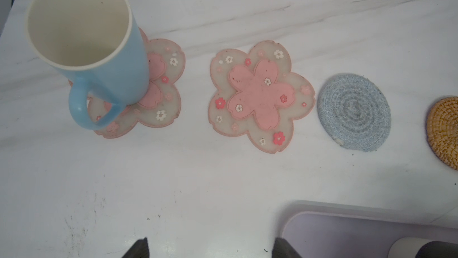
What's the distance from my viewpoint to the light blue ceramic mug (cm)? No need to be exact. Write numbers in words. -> nineteen centimetres
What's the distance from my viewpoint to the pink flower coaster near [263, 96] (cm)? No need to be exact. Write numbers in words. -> twenty-seven centimetres
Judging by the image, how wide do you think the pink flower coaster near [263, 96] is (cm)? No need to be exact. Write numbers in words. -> fifteen centimetres
